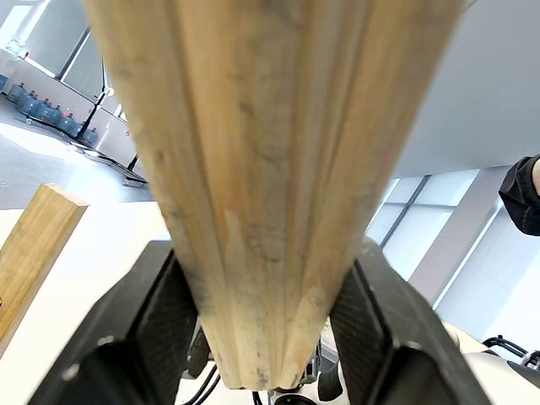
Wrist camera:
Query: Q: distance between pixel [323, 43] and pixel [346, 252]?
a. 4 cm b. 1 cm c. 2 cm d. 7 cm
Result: a
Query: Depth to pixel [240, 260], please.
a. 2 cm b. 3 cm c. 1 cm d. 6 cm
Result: d
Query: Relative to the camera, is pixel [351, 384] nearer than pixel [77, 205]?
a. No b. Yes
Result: b
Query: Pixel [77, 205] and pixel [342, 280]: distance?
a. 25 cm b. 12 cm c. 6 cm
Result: a
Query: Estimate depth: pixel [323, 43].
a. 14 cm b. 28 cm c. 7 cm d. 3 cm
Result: d
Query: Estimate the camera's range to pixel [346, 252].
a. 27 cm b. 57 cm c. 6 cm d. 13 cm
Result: c
